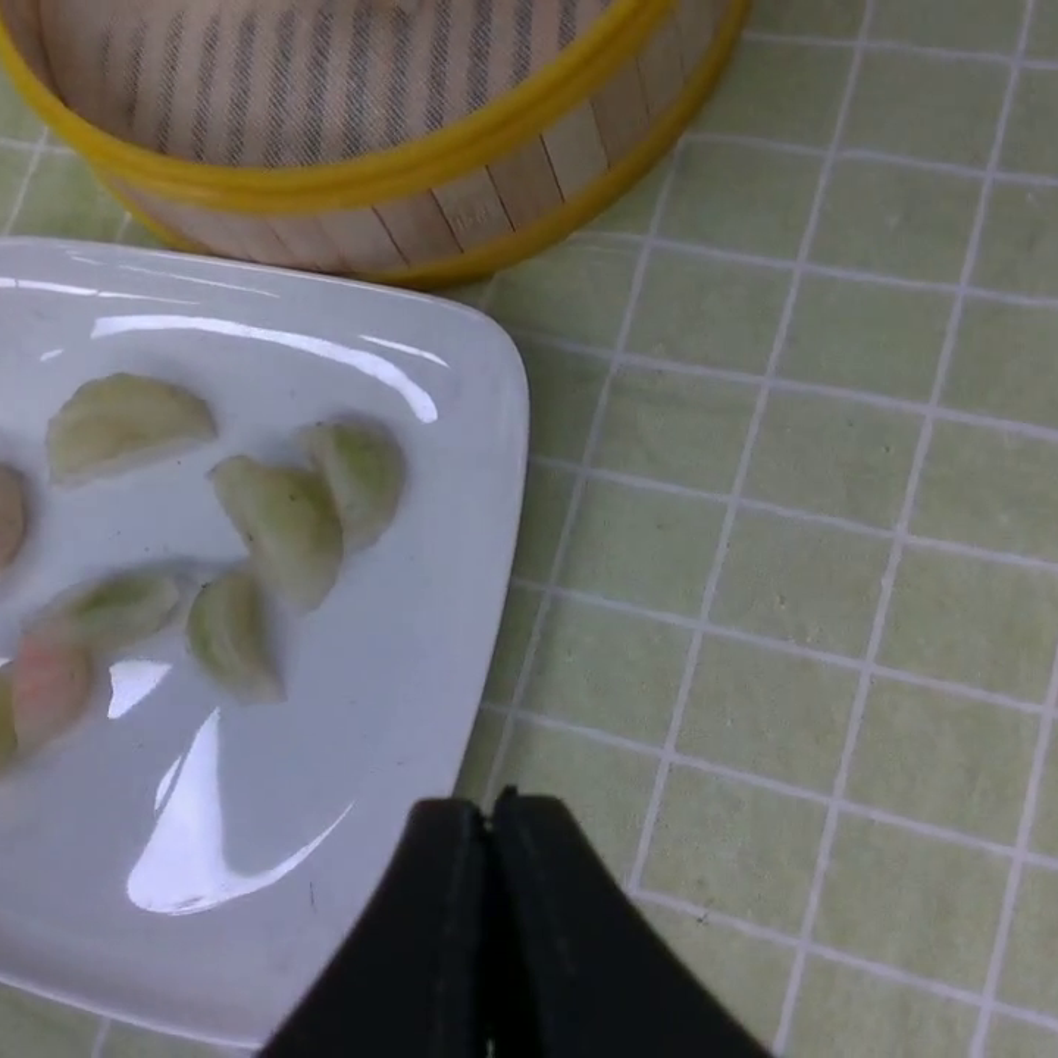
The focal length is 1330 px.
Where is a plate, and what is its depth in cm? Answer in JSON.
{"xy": [143, 879], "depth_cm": 41.4}
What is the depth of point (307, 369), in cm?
44.6
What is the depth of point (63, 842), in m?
0.42
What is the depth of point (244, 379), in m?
0.45
